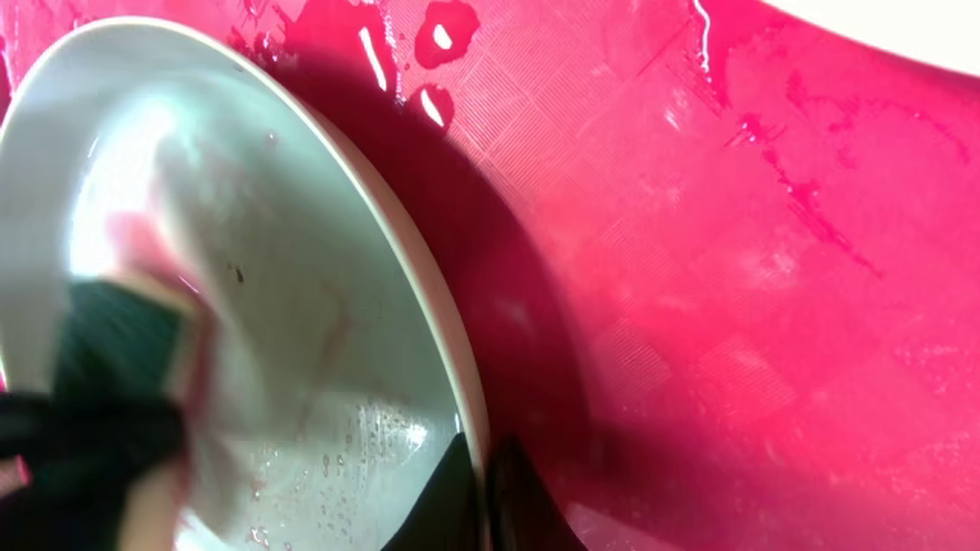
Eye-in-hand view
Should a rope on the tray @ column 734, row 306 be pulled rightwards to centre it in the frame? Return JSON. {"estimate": "no"}
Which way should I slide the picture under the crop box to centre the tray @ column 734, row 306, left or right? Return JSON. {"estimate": "left"}
